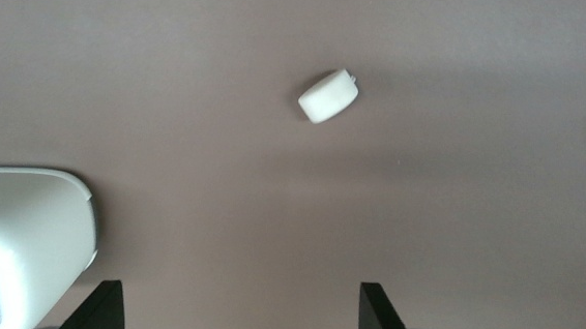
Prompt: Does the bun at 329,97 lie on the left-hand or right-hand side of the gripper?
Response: right

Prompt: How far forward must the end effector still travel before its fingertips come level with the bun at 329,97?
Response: 27.6 cm

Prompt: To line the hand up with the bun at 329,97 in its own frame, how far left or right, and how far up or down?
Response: right 7.8 cm, then up 9.9 cm

